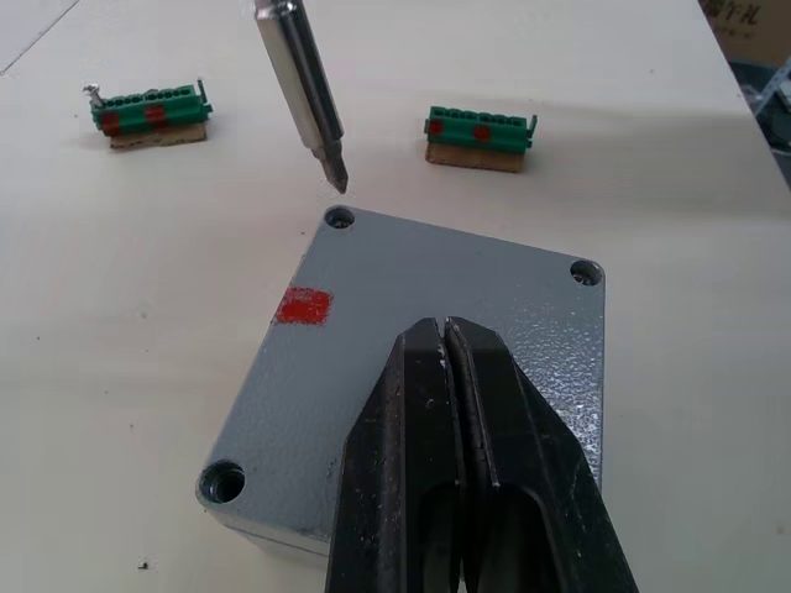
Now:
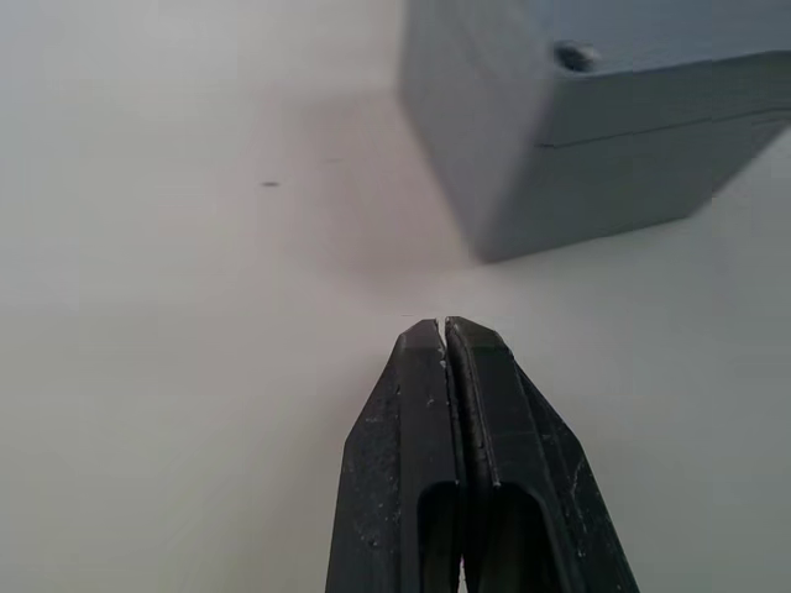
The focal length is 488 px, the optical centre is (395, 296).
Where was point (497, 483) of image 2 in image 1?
on the gripper
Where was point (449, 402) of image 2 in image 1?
on the gripper
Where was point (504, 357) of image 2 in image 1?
on the gripper
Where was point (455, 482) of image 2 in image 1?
on the gripper
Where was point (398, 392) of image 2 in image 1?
on the gripper
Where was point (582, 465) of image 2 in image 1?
on the gripper
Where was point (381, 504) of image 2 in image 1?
on the gripper
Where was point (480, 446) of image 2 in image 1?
on the gripper
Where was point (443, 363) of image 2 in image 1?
on the gripper
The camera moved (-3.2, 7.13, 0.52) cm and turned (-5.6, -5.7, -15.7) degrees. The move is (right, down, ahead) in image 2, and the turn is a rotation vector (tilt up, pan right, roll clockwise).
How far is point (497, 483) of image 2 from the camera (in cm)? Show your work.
Match in image 1: it moves with the camera, so can't triangulate
Depth by eye ≈ 5.7 cm
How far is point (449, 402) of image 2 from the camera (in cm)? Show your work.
Match in image 1: it moves with the camera, so can't triangulate
Depth by eye ≈ 6.9 cm
